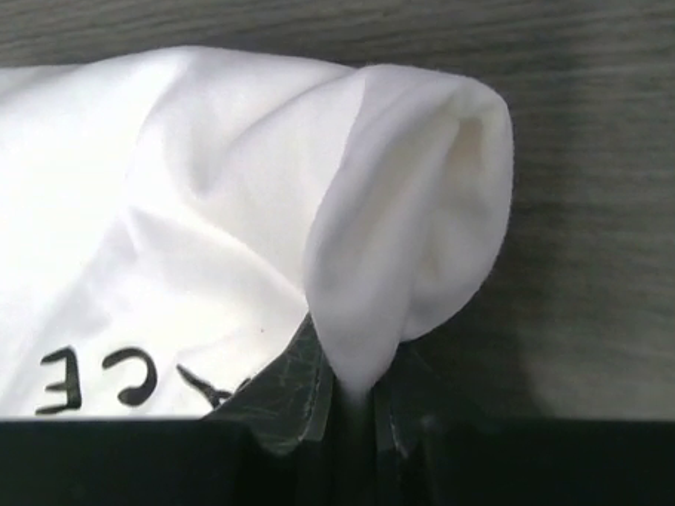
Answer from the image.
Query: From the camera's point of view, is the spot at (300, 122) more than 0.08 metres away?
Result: Yes.
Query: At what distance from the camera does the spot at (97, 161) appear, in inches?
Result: The camera is 7.2 inches from the spot at (97, 161).
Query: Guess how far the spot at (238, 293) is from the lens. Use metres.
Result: 0.174 metres.
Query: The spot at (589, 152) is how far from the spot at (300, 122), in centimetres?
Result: I get 7.3 centimetres.
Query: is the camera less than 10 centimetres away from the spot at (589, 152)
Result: No.
